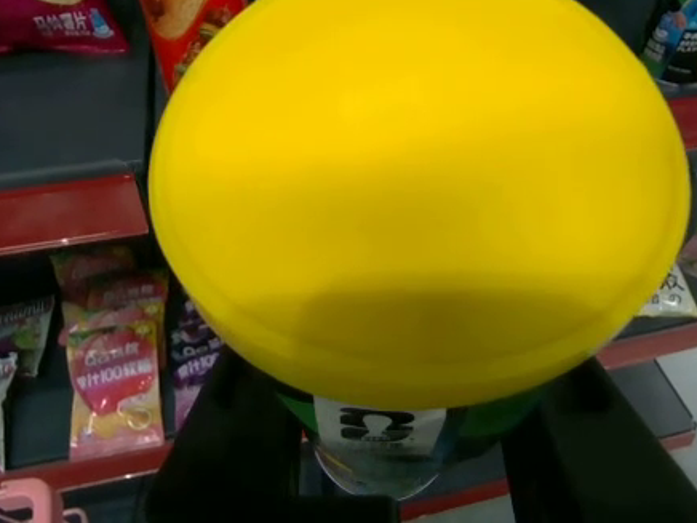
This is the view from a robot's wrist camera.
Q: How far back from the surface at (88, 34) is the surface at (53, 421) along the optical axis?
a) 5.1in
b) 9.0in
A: b
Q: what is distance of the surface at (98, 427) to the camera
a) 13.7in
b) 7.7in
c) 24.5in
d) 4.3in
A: c
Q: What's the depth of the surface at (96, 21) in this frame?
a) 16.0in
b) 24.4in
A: a
